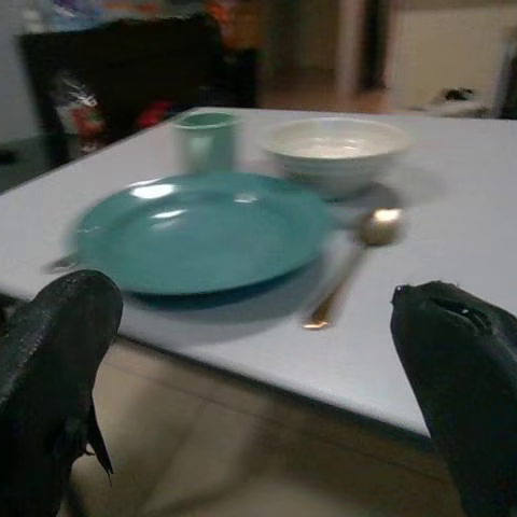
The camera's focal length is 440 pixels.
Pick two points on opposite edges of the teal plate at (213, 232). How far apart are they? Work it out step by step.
Real size ≈ 22.9 cm
Edge pixels: (71, 249), (333, 219)
Size in the image = √((333 - 71)² + (249 - 219)²) = 264 px
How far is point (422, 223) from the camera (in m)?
0.439
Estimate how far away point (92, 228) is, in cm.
41.2
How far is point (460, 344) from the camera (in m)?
0.076
